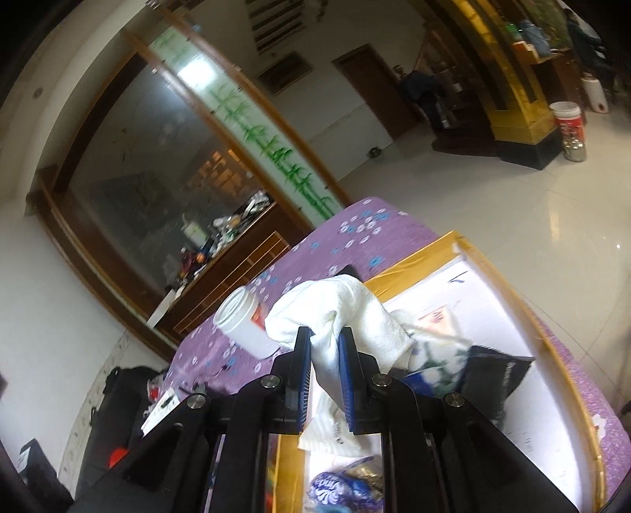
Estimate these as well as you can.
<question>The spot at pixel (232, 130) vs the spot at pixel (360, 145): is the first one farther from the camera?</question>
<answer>No.</answer>
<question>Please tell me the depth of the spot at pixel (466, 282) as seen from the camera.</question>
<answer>About 8.7 inches.</answer>
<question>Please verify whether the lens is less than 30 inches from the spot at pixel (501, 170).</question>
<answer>No.</answer>
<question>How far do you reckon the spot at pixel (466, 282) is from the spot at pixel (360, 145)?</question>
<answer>About 175.0 inches.</answer>
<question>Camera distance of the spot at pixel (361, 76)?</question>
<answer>About 134.6 inches.</answer>
